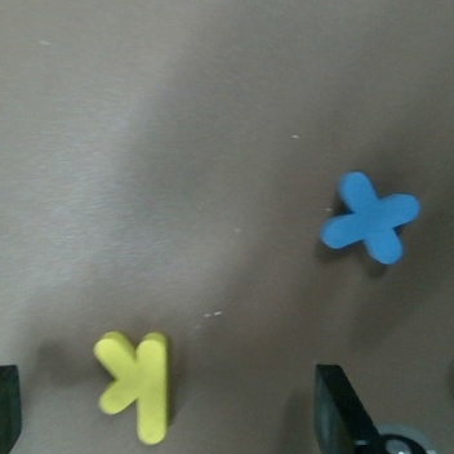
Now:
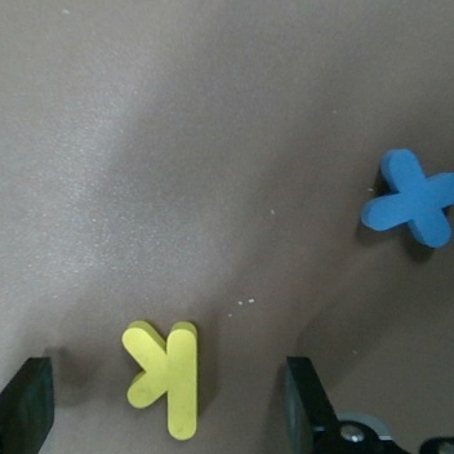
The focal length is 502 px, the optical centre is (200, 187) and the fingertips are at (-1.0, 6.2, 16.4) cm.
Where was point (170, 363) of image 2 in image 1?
[140, 371]
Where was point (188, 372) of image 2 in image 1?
[158, 380]
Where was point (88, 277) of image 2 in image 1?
[65, 291]
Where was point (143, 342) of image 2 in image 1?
[115, 352]
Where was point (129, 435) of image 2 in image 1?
[102, 440]
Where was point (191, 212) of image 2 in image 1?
[161, 230]
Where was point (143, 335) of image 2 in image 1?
[115, 346]
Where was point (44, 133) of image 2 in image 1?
[23, 155]
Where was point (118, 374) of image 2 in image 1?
[91, 382]
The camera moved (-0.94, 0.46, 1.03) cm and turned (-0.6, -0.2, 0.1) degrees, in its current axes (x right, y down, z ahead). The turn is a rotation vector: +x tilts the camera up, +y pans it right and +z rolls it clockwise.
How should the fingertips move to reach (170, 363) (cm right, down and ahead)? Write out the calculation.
Match in image 1: (140, 371)
Lens distortion: small
With the camera's turn undone = (140, 371) rotated by (0.6, 0.2, -0.1) degrees = (142, 365)
Parallax in x = 142 - 170 = -28 px
Pixels from centre = 142 - 200 = -58 px
Depth = (focal length × move right - pixels from centre × move ahead) / parallax = (502 × (-0.94) - (-58) × 1.03) / (-28) = (-471.88 - (-59.74)) / (-28) = -412.14 / (-28) = 14.7 cm
Right of the camera = (x - centre x) × depth / focal length = (170 - 200) × 14.7 / 502 = -0.9 cm
Down from the camera = (y - centre y) × depth / focal length = (363 - 187) × 14.7 / 502 = 5.2 cm
From the fingertips = (right, down, depth) - fingertips = (-0.9, 5.2, 14.7) - (-1.0, 6.2, 16.4) = (0.1, -1.0, -1.7) cm
Between the fingers? maybe
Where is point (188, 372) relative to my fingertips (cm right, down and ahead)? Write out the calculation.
Match in image 1: (158, 380)
Lens distortion: small
With the camera's turn undone = (158, 380) rotated by (0.6, 0.2, -0.1) degrees = (160, 374)
Parallax in x = 160 - 188 = -28 px
Pixels from centre = 160 - 200 = -40 px
Depth = (focal length × move right - pixels from centre × move ahead) / parallax = (502 × (-0.94) - (-40) × 1.03) / (-28) = (-471.88 - (-41.2)) / (-28) = -430.68 / (-28) = 15.4 cm
Right of the camera = (x - centre x) × depth / focal length = (188 - 200) × 15.4 / 502 = -0.4 cm
Down from the camera = (y - centre y) × depth / focal length = (372 - 187) × 15.4 / 502 = 5.7 cm
From the fingertips = (right, down, depth) - fingertips = (-0.4, 5.7, 15.4) - (-1.0, 6.2, 16.4) = (0.6, -0.5, -1.0) cm
Between the fingers? yes
